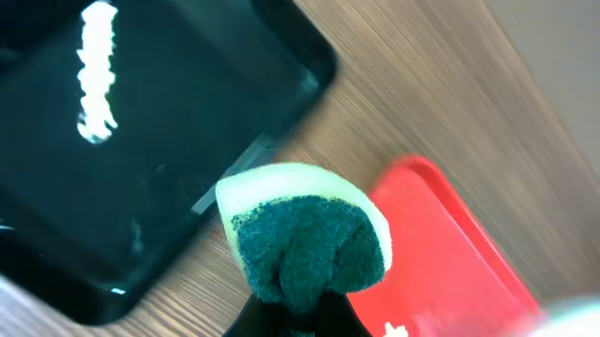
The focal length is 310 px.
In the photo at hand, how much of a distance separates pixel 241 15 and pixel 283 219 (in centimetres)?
25.4

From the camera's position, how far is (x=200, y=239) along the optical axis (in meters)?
0.251

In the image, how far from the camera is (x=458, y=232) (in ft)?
1.193

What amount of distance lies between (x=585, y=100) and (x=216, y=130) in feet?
1.627

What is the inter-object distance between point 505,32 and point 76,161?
0.520 metres

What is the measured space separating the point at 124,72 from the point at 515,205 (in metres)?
0.477

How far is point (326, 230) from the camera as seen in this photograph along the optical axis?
0.073 meters

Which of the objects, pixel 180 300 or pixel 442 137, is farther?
pixel 442 137

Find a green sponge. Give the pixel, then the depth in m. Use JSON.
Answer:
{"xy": [305, 233], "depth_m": 0.073}

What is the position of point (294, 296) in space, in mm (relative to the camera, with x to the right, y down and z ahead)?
(-1, 30, 73)

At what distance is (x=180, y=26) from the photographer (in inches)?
9.88

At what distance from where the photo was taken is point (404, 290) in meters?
0.328

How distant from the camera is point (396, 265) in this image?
32.5 cm

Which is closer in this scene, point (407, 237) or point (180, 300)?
point (180, 300)

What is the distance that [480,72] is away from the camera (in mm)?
392

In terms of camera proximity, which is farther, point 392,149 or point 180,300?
point 392,149

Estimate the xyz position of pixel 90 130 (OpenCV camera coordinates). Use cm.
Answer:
(-15.6, -2.9, 22.3)

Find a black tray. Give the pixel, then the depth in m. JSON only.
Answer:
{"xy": [141, 111], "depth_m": 0.237}

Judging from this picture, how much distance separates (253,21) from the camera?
275 millimetres
